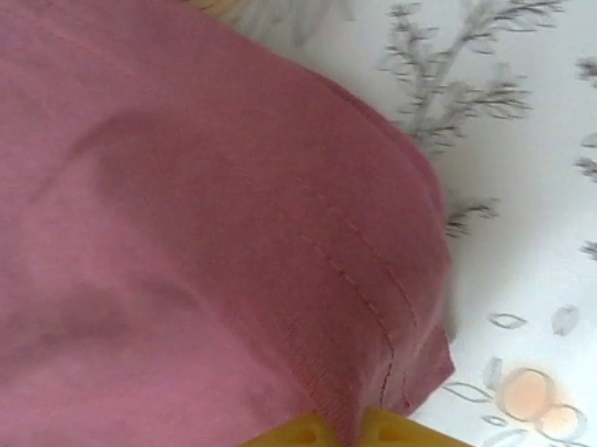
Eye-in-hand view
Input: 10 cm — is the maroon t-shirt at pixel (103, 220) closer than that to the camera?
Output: no
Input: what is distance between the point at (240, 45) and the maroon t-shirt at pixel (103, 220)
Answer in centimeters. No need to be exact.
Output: roughly 5 cm
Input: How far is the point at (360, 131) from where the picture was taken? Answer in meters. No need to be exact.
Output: roughly 0.11 m
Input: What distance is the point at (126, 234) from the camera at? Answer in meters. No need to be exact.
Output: roughly 0.13 m
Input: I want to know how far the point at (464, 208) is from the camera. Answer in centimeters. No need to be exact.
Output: roughly 11 cm
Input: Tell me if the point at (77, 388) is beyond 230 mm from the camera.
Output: no
